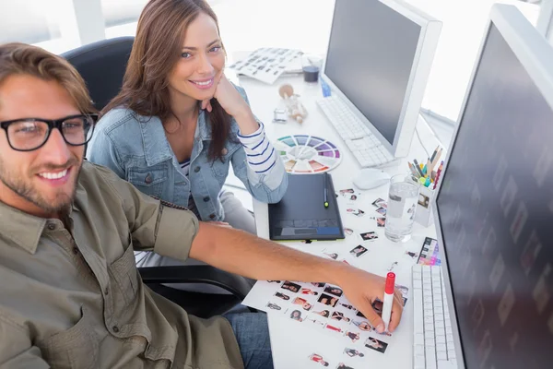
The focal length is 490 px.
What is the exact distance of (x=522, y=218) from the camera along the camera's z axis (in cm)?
65

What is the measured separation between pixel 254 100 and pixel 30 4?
1908 mm

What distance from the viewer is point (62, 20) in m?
2.87

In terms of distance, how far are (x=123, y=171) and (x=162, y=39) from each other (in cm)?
40

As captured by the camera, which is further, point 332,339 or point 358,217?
point 358,217

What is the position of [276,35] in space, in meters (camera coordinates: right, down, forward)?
(0.00, -1.25, 4.13)

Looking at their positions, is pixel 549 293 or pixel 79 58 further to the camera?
pixel 79 58

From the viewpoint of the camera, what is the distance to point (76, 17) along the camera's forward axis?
279 centimetres

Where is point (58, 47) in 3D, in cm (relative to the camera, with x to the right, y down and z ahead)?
(-134, -84, 302)

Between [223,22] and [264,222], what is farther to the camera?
[223,22]

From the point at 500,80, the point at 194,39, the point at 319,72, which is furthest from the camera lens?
the point at 319,72

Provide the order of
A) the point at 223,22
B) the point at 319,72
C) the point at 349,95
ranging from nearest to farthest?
the point at 349,95, the point at 319,72, the point at 223,22

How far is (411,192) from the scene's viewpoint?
134 centimetres

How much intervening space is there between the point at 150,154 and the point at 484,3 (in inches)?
64.4

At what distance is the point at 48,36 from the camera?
10.4ft

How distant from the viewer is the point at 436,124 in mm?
2182

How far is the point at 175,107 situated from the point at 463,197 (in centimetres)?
95

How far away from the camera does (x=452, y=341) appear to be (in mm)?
976

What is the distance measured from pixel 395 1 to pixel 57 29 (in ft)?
8.04

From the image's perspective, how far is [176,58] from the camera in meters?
1.40

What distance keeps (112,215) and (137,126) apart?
0.35 metres

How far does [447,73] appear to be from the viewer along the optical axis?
7.67 feet

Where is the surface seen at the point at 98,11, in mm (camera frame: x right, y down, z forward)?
(-1038, -1006, 2852)
